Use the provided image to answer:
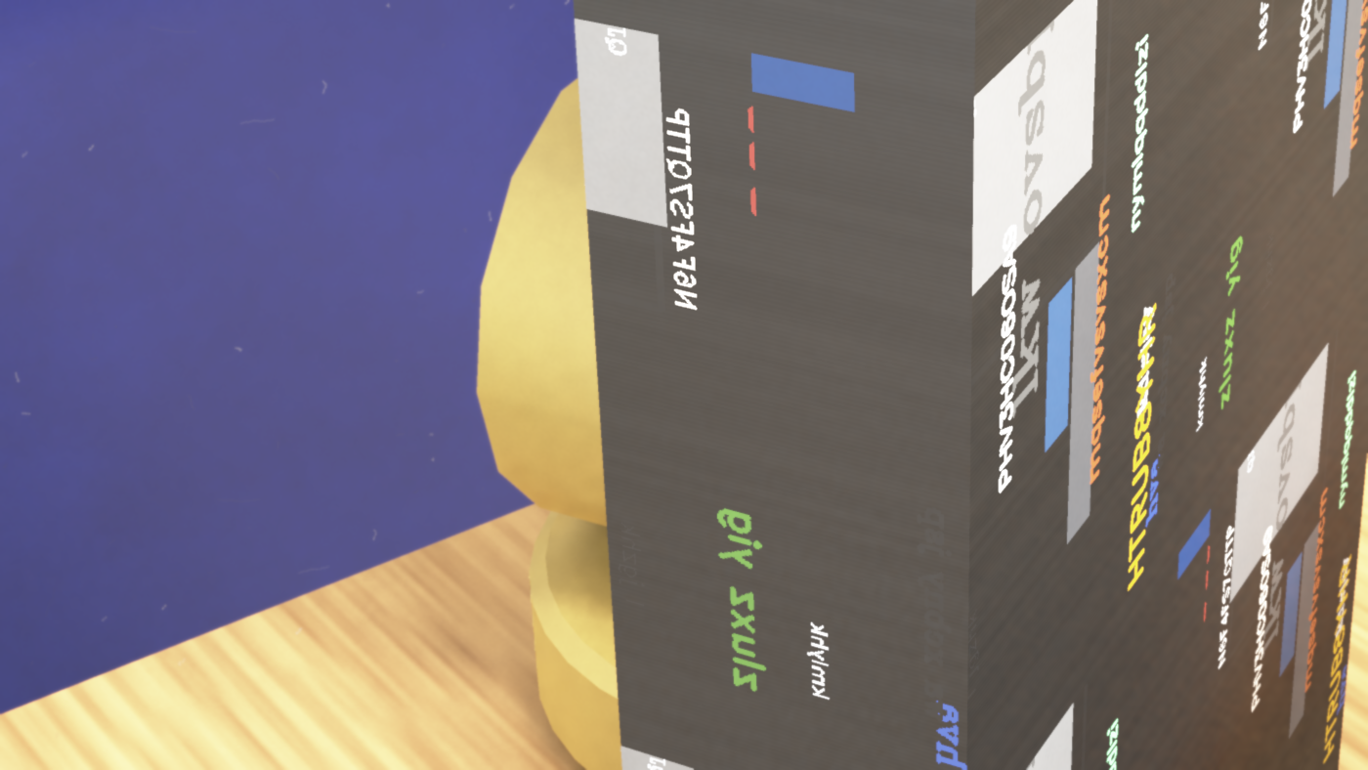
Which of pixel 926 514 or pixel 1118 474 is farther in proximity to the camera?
pixel 1118 474

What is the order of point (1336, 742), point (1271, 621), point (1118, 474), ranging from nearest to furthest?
point (1118, 474), point (1271, 621), point (1336, 742)

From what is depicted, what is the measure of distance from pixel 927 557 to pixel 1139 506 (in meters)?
0.068

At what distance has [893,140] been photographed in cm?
36.1

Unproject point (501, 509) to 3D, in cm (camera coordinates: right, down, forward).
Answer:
(-6.5, 4.5, 107.5)

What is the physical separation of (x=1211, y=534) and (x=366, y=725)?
0.268 meters

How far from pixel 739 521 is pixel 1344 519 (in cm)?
20.0

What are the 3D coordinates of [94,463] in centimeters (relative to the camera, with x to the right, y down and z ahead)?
(-19.0, 2.5, 96.8)

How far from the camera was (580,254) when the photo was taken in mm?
628

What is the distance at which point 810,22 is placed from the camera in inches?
14.13

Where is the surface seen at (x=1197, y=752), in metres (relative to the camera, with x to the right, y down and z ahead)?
(0.087, 0.062, 0.509)

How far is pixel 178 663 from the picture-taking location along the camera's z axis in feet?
2.356

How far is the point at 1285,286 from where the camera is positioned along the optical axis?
1.614ft

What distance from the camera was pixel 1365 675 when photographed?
0.696 meters

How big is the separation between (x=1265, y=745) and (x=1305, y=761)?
0.035 metres

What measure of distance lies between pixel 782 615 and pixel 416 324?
0.622 m

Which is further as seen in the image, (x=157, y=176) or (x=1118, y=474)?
(x=157, y=176)

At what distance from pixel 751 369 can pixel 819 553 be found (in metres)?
0.028

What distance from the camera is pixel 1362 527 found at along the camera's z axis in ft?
2.453

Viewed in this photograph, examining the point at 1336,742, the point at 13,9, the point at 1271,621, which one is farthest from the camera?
the point at 13,9

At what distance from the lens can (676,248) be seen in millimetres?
386

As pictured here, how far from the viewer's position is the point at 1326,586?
1.853 feet
